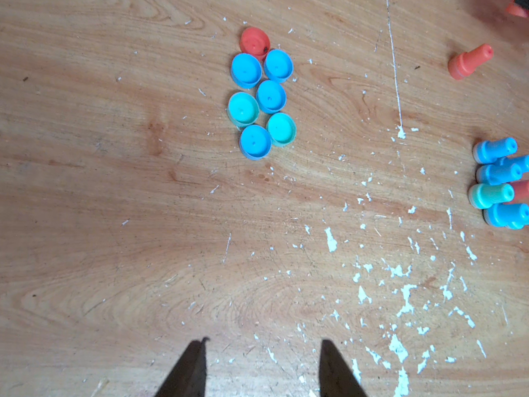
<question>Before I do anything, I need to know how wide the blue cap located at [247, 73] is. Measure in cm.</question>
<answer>2.7cm</answer>
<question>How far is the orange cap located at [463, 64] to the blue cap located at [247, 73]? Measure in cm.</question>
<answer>26.6cm</answer>
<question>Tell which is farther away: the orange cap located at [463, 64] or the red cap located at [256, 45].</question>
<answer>The orange cap</answer>
